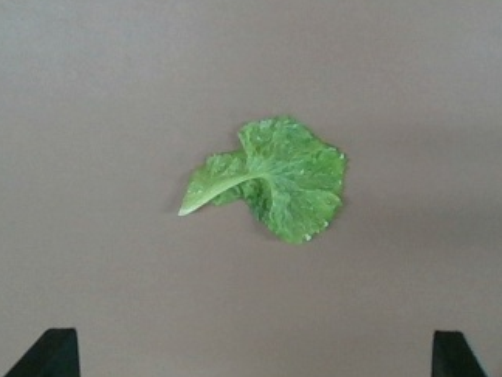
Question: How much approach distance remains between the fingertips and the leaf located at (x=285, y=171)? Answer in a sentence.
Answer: Counting only the direction the gripper points, the leaf located at (x=285, y=171) is ahead of the jaw tips by 0.447 m.

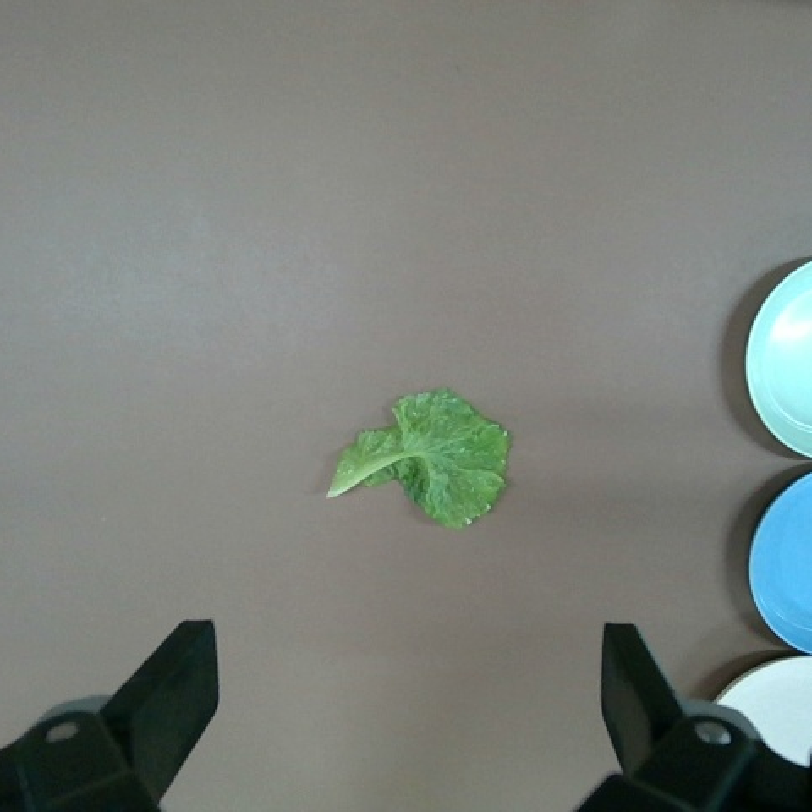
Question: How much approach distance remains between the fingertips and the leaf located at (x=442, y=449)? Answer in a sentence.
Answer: Counting only the direction the gripper points, the leaf located at (x=442, y=449) is ahead of the jaw tips by 0.447 m.

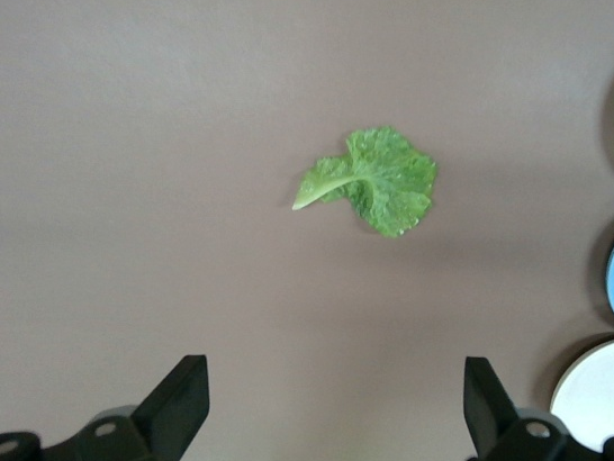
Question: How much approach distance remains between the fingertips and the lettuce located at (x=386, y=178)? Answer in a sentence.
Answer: Counting only the direction the gripper points, the lettuce located at (x=386, y=178) is ahead of the jaw tips by 0.356 m.

